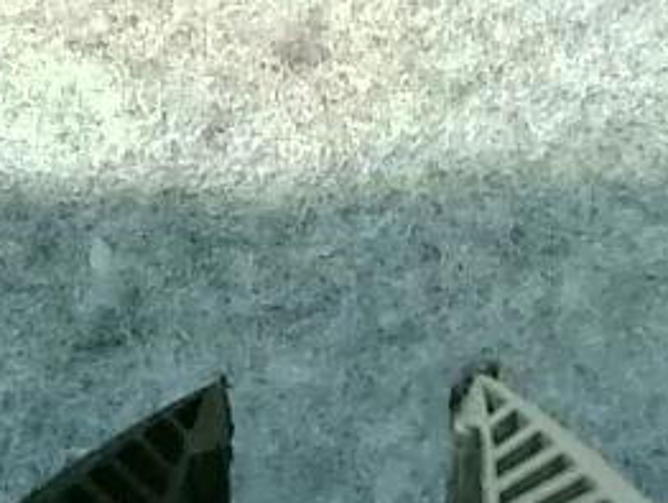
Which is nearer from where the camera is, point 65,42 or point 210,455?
point 210,455

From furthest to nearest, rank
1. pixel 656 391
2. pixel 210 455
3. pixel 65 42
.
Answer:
pixel 65 42 → pixel 656 391 → pixel 210 455

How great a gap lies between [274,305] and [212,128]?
0.087ft

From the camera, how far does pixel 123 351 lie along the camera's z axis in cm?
15.6

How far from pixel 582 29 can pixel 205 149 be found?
5.3 centimetres

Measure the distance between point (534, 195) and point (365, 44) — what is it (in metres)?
0.03

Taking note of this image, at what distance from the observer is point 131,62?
6.43 inches

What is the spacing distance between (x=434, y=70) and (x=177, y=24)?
0.04m

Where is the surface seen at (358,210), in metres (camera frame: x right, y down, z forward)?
(0.003, -0.005, 0.154)

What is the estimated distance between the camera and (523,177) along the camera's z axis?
15.1 cm

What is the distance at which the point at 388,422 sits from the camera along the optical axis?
0.15 meters

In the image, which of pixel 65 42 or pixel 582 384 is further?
pixel 65 42

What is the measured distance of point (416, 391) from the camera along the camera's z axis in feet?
0.49

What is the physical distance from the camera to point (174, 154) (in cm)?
16.0

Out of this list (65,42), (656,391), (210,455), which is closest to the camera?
(210,455)

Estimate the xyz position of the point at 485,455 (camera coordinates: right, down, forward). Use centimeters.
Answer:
(1.4, 1.9, 11.1)

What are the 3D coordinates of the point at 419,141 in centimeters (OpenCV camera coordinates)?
(1.1, -1.5, 15.4)

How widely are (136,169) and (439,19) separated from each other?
47 mm

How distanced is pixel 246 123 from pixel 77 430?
0.157 feet

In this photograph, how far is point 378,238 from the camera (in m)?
0.15

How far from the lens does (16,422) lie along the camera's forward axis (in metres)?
0.16

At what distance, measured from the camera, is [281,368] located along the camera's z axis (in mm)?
152

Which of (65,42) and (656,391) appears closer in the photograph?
(656,391)
